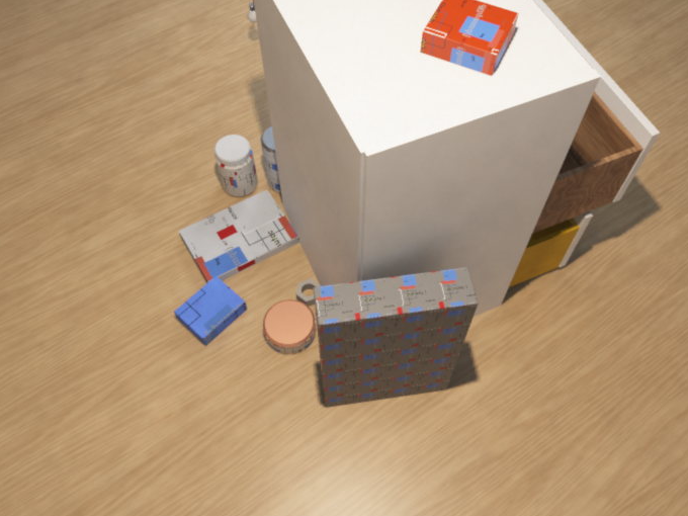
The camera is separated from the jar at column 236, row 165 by 45.6 inches.
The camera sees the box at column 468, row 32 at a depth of 26.2 inches.
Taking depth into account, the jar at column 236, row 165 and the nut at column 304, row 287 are 9.7 inches apart.
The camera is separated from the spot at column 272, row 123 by 40.1 inches.
